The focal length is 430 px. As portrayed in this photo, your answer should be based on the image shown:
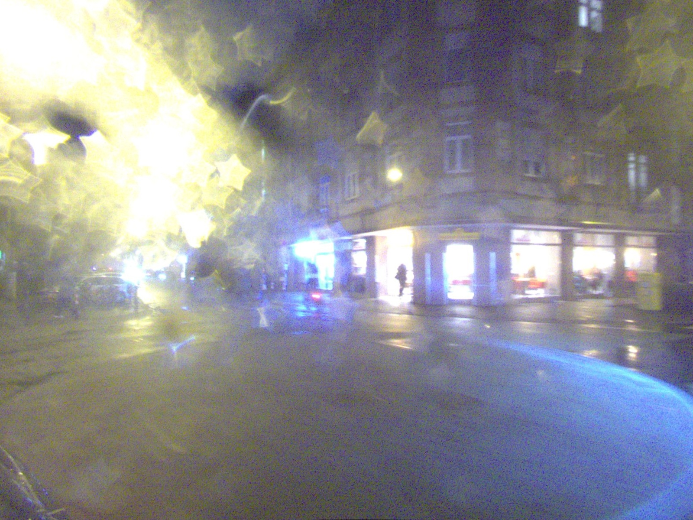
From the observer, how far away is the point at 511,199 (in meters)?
16.7

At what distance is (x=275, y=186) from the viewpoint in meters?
32.9

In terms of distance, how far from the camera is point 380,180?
20.5 m

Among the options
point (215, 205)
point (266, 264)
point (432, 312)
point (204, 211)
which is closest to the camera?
point (432, 312)

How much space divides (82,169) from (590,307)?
63.7ft

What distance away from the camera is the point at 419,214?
57.9ft

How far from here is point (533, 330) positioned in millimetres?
10168

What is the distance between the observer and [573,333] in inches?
373

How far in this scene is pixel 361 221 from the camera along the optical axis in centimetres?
2182

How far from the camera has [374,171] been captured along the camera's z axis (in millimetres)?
20578

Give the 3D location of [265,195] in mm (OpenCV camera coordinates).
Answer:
(-6785, -5310, 36661)

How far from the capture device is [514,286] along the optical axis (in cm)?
1651

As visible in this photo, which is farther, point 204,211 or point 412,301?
point 204,211

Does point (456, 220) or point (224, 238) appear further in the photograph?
point (224, 238)

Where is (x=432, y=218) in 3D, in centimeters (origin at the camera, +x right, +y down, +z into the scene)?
(342, -161, 1708)

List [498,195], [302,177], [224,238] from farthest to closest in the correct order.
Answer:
[224,238], [302,177], [498,195]

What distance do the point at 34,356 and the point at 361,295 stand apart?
1503 centimetres

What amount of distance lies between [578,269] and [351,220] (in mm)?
11089

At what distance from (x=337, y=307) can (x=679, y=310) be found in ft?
39.9

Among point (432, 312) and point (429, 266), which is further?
point (429, 266)

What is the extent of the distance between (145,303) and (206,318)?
5.77 meters

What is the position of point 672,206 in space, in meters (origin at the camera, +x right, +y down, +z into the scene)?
(17.22, -2.72, 22.16)

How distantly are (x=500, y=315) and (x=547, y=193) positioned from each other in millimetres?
6934
